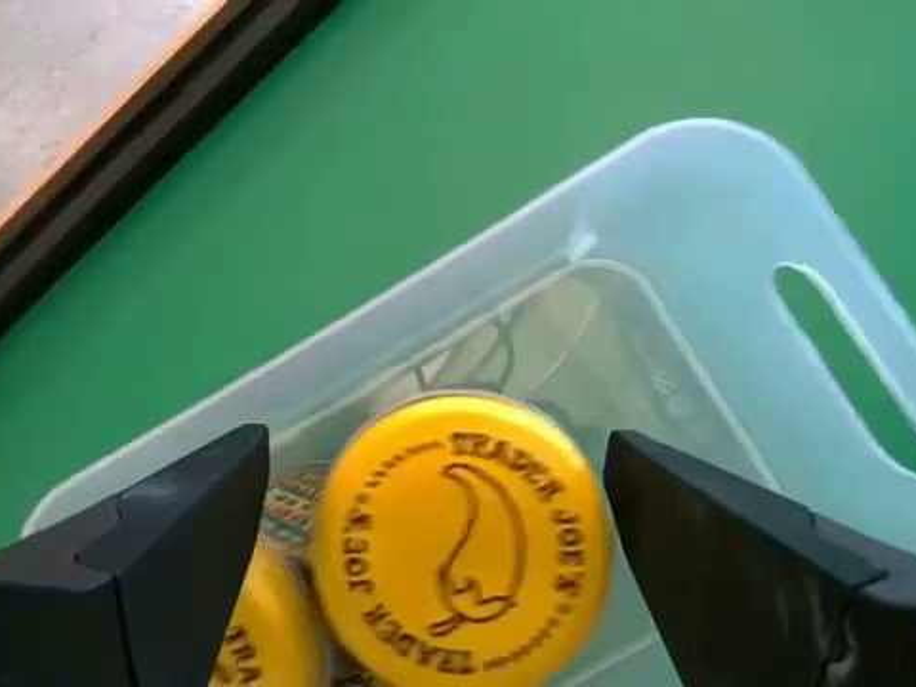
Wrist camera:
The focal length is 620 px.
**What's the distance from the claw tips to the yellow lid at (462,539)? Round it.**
2 centimeters.

